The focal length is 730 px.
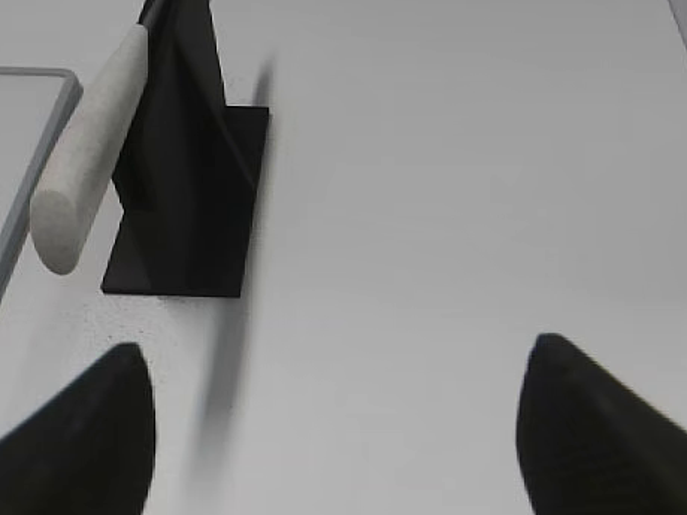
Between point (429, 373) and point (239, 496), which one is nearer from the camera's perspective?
point (239, 496)

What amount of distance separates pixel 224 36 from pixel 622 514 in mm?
515

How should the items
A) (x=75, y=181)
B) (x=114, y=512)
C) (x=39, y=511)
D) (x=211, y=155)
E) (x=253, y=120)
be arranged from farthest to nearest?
(x=253, y=120) → (x=211, y=155) → (x=75, y=181) → (x=114, y=512) → (x=39, y=511)

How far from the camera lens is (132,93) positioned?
31.7 cm

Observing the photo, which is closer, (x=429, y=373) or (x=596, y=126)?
(x=429, y=373)

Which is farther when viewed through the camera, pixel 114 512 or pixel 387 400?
pixel 387 400

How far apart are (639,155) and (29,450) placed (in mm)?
459

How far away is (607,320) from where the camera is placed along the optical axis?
1.317 ft

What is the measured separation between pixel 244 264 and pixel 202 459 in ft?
0.37

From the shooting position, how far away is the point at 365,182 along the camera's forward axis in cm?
46.1

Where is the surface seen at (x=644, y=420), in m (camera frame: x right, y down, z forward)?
(0.037, 0.020, 0.091)

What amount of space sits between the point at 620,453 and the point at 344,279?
0.33m

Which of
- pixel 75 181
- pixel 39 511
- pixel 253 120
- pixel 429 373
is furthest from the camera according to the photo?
pixel 253 120

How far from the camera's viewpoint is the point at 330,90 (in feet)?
1.68

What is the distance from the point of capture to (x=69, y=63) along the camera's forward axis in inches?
20.69

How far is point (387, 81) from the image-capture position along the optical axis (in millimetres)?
518

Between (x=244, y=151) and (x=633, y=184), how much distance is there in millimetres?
248

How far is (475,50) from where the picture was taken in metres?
0.54

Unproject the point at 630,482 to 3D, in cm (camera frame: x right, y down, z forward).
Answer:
(3.3, 2.6, 8.5)

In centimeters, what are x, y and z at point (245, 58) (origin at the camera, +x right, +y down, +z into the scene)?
(-7.1, -14.5, 53.2)

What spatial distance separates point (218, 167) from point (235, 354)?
0.12m

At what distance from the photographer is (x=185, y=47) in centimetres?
38.4

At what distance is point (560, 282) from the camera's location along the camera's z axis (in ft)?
1.36
